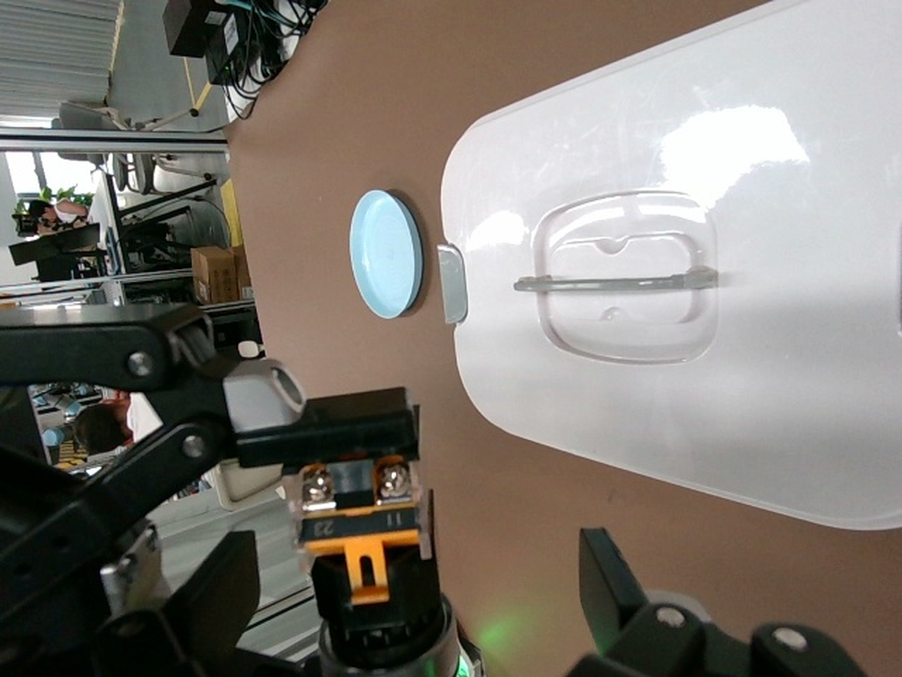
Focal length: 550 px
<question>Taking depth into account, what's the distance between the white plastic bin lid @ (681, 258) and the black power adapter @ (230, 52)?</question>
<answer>1.152 m</answer>
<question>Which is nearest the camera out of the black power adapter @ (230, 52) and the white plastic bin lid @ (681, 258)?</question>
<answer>The white plastic bin lid</answer>
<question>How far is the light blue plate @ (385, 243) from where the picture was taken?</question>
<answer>0.797 m</answer>
